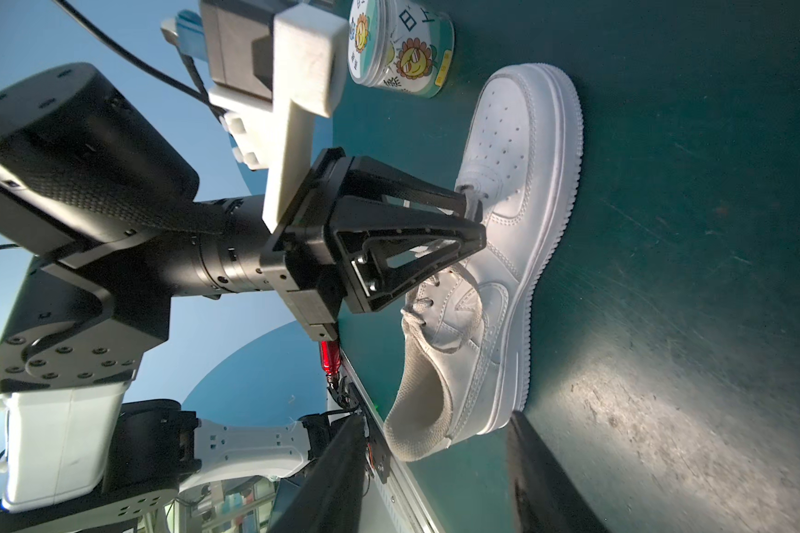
Question: Point the gripper at the round labelled tub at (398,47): going by the camera picture, up or down?
Answer: up

Question: how far ahead of the gripper tips is the sneaker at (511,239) along its axis
[centimeters] Number only.
Answer: 12

Question: The sneaker, left or right of the fingertips, and how much? [centimeters]
Answer: 5 to the right

Question: Along the approach direction, how far is the round labelled tub past the fingertips? [centimeters] Number only.
Answer: 27

Question: The round labelled tub left of the gripper?
Answer: yes

